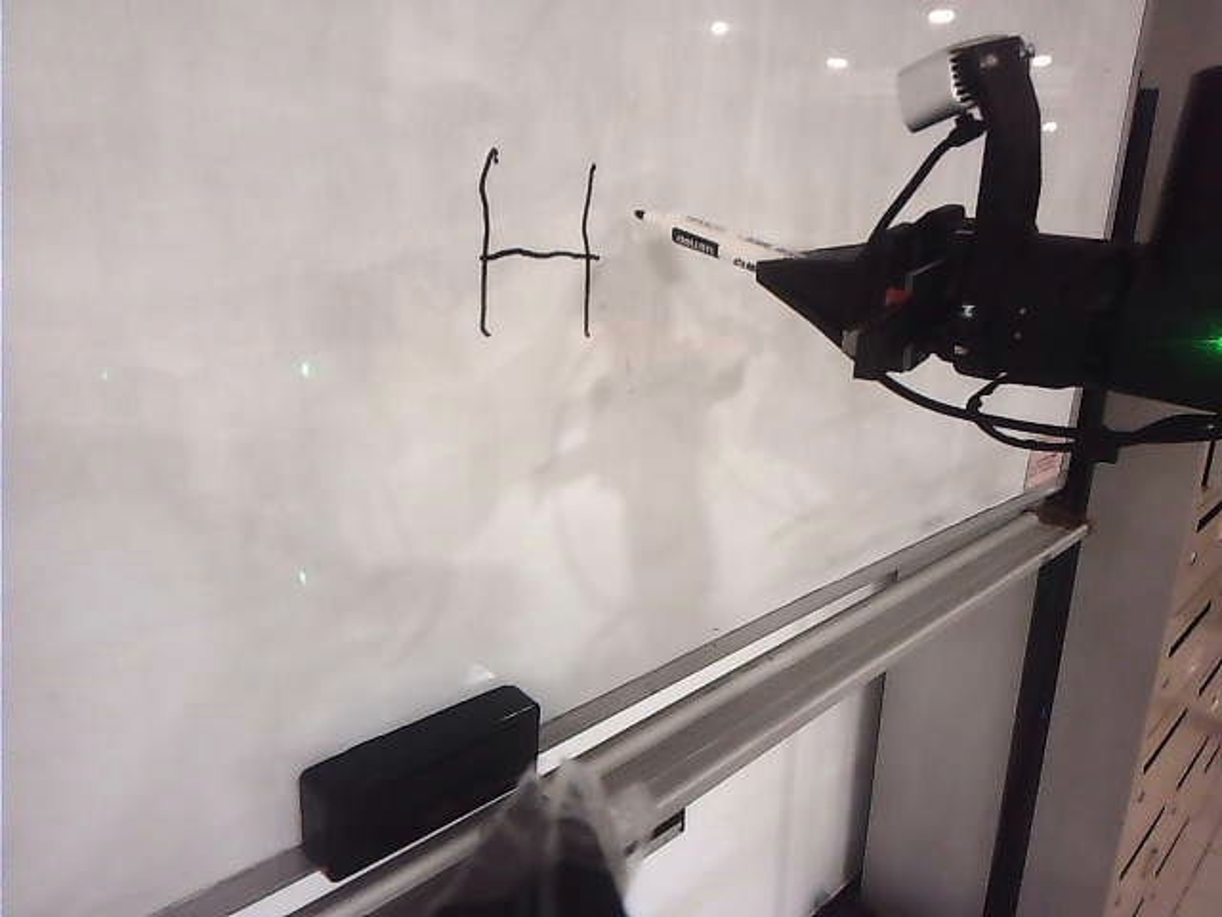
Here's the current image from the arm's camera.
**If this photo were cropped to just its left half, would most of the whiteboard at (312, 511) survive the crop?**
Yes

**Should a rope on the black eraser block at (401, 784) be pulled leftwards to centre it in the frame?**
No

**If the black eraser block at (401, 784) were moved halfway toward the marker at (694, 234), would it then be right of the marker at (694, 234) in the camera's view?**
No

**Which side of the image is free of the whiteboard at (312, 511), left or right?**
Right

